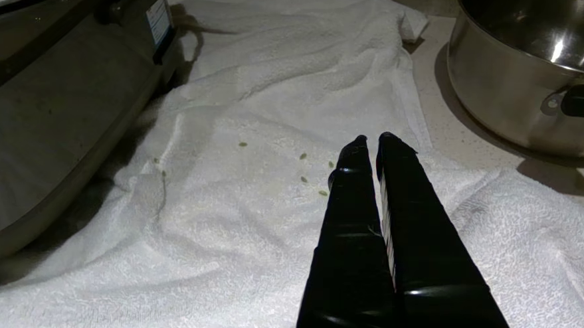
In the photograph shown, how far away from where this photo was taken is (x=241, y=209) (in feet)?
1.236

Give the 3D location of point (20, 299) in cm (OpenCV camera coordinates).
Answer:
(-19.6, 9.9, 33.5)

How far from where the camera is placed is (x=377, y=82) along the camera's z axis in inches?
19.46

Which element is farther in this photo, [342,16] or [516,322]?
[342,16]

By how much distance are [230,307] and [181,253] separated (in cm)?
6.5

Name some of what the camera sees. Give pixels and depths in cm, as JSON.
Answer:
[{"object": "white towel", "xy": [251, 206], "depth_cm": 38.0}, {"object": "shiny steel pan", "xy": [583, 53], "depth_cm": 46.7}]

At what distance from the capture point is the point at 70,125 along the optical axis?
13.22 inches

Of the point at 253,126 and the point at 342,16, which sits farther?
the point at 342,16

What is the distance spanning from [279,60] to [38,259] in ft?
1.011

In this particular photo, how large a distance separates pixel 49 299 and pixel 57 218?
0.199 feet

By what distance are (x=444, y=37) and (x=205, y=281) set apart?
0.438m

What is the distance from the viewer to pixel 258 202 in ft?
1.251

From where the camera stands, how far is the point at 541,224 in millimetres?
268

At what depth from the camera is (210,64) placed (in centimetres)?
51.6

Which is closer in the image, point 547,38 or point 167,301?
point 167,301

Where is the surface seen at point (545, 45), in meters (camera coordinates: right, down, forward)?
(0.311, -0.146, 0.486)

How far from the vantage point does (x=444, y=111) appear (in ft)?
1.519

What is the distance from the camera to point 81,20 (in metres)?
0.333
